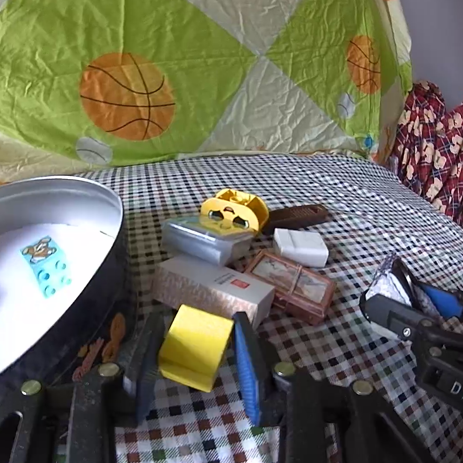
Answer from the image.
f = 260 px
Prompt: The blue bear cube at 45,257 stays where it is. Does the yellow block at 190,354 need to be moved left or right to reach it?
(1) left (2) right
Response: 1

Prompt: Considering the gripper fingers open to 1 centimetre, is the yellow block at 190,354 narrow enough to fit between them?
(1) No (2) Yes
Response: 1

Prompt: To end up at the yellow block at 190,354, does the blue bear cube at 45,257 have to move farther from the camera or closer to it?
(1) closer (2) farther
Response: 1

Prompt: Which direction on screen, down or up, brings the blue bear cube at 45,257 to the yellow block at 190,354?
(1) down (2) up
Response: 1

